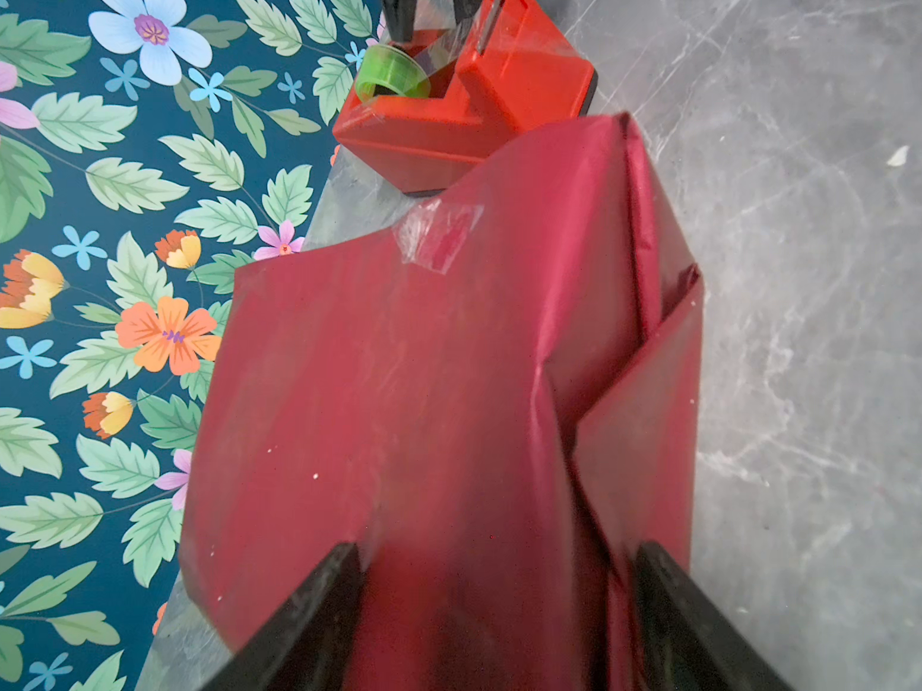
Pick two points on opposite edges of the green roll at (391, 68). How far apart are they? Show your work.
Physical size ≈ 2.6 cm
Endpoints: (390, 46), (393, 93)
Apparent size = √((393 − 390)² + (93 − 46)²) = 47 px
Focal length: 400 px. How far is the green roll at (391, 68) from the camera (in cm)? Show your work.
Distance from the camera = focal length × physical size / apparent size = 400 × 2.6 / 47 = 22.1 cm
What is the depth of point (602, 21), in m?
0.22
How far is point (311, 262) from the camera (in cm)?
16.6
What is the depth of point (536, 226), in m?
0.08
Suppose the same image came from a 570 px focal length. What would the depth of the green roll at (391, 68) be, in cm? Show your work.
Distance from the camera = focal length × physical size / apparent size = 570 × 2.6 / 47 = 31.5 cm
